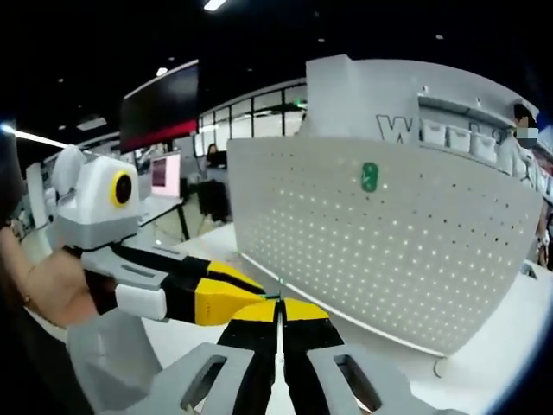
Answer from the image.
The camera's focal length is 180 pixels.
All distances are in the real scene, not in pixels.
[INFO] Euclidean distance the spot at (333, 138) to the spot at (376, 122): 2542 mm.
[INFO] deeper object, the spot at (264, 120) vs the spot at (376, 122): The spot at (264, 120).
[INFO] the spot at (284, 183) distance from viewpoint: 372 mm.
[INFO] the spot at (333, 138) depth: 268 mm.
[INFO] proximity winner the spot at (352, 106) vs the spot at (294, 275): The spot at (294, 275).
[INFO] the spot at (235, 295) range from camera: 104 mm.
